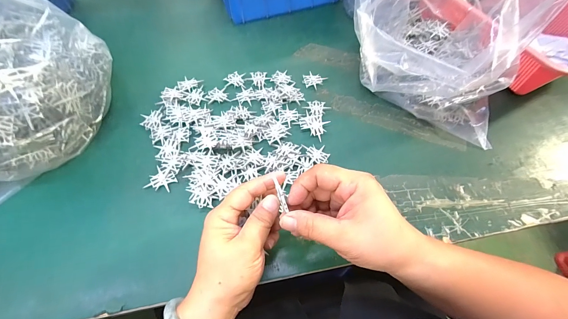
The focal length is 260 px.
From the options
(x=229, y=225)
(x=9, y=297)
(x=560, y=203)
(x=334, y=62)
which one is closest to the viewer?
(x=229, y=225)

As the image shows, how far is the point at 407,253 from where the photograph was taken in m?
0.196

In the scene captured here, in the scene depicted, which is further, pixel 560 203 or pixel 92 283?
pixel 560 203

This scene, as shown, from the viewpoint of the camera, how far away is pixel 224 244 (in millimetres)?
218

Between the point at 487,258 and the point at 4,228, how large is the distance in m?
0.508

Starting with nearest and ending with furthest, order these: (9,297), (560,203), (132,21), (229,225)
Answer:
(229,225)
(9,297)
(560,203)
(132,21)

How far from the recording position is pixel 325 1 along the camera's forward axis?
0.520 metres

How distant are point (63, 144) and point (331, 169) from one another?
33.4 cm

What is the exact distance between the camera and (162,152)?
14.15 inches

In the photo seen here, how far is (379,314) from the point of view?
26.3cm

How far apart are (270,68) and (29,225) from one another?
1.246 feet

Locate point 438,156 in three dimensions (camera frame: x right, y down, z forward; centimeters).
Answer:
(21.3, -0.4, 35.8)

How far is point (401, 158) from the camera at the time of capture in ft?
1.175

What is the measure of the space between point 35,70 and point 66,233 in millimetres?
184

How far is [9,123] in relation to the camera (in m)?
0.272

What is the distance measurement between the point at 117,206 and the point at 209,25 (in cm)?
36.5

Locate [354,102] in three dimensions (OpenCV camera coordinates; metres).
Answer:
(0.109, -0.088, 0.408)

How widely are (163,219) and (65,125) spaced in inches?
6.53

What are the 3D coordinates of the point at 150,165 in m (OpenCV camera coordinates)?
(-0.175, 0.008, 0.352)

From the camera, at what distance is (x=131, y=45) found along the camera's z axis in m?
0.471

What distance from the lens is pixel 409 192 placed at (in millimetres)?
332

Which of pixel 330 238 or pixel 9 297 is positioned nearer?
pixel 330 238
